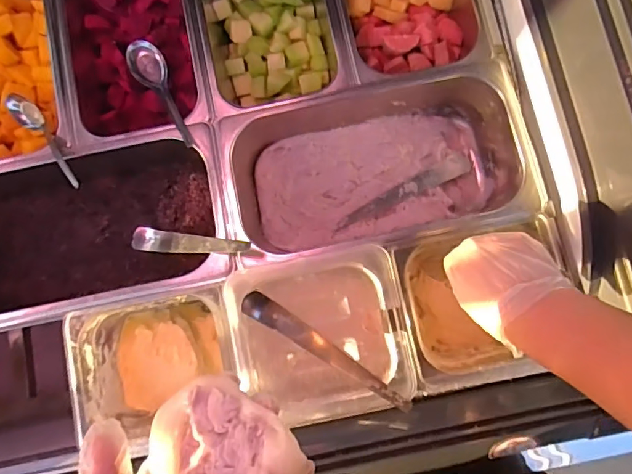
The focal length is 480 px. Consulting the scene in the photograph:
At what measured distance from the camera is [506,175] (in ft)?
1.800

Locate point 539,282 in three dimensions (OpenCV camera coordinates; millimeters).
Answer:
(177, 35, 380)

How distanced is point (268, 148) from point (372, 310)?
0.245 meters

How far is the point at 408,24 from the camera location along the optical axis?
0.553 metres

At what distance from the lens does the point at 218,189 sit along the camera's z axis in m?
0.525

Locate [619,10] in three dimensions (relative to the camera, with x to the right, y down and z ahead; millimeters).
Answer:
(247, -184, 370)

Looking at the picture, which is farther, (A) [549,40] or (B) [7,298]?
(B) [7,298]

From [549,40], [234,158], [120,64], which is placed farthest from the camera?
[120,64]

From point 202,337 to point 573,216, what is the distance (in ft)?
1.409

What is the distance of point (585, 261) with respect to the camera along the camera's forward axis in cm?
47.4

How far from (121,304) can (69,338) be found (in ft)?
0.205

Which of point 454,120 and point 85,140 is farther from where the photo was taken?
point 454,120

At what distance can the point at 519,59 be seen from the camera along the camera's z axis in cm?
51.2

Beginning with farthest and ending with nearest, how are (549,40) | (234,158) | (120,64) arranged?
1. (120,64)
2. (234,158)
3. (549,40)

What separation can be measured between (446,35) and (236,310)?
1.350 feet

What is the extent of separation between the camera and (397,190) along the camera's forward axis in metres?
0.582

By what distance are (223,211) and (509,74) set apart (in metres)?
0.349

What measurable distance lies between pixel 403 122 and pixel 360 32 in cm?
12.5

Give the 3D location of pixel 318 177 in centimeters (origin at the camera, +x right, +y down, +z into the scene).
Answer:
(0.3, -7.7, 59.6)

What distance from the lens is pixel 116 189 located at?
1.962 feet

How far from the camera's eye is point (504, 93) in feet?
1.645

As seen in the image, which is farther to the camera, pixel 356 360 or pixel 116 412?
pixel 116 412

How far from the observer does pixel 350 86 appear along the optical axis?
529 mm
